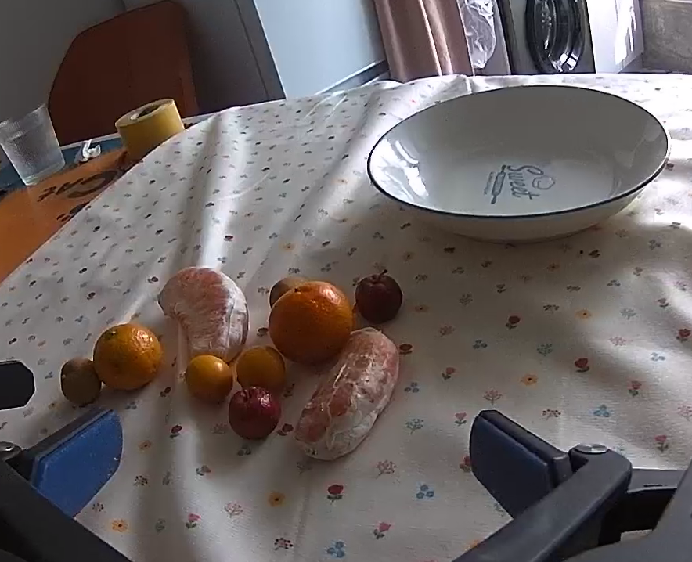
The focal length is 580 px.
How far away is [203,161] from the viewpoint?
58.3cm

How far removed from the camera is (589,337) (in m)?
0.26

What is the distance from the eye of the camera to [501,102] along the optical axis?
0.45m

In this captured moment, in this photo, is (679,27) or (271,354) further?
(679,27)

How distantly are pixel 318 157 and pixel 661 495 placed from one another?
0.47m

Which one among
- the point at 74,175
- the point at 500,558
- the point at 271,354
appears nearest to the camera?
the point at 500,558

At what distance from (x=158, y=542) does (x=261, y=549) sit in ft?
0.15

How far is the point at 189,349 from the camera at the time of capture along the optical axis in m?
0.32

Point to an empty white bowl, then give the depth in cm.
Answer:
(517, 161), 41.3 cm

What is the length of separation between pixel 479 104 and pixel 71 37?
1256 millimetres

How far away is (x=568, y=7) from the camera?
71.48 inches

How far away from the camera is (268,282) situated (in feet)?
1.22

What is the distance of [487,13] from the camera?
149.3cm

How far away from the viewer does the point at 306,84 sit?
46.94 inches

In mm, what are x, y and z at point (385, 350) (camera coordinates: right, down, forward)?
(18, 32, 268)

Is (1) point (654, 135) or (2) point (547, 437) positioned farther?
(1) point (654, 135)

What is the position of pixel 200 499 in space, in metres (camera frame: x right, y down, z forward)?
(-0.061, 0.094, 0.233)

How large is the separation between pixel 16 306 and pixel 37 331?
0.211ft
